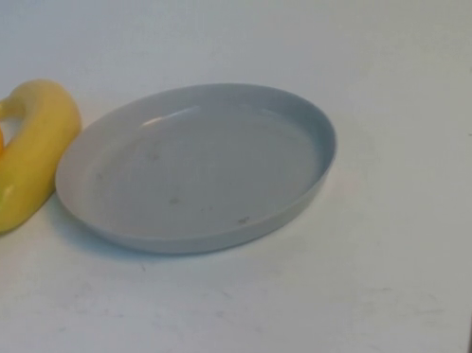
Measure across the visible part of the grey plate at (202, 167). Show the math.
True size ≈ 18.9 cm
Edges: (59, 196), (334, 141)
Size in the image = √((334 − 59)² + (196 − 141)²) = 280 px
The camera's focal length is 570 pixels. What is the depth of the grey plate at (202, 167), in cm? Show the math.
Distance = focal length × true size ÷ size in the image = 570 × 18.9 ÷ 280 = 38.5 cm
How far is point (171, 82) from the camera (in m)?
0.531
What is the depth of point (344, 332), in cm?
29.6
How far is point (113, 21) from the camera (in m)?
0.664
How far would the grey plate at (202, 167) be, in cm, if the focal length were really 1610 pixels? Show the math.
Distance = focal length × true size ÷ size in the image = 1610 × 18.9 ÷ 280 = 108.7 cm
